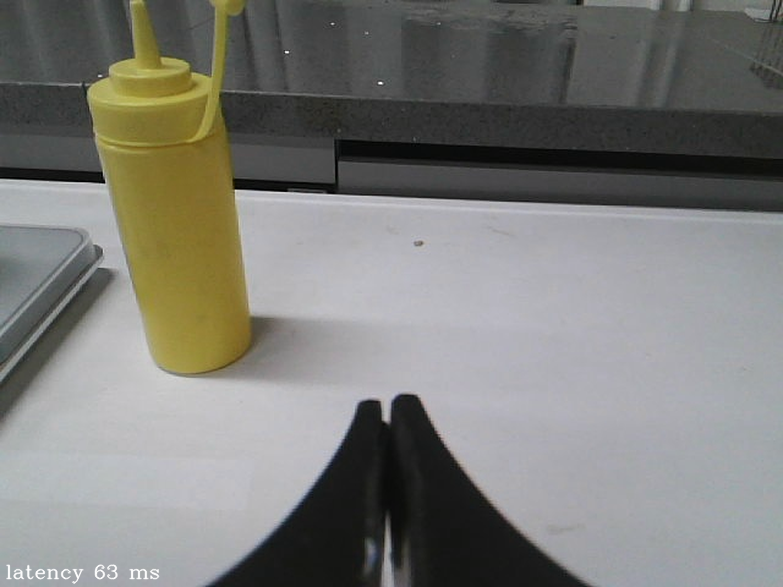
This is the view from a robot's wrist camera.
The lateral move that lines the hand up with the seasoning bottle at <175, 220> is 0.111 m to the left.
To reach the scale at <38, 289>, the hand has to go left.
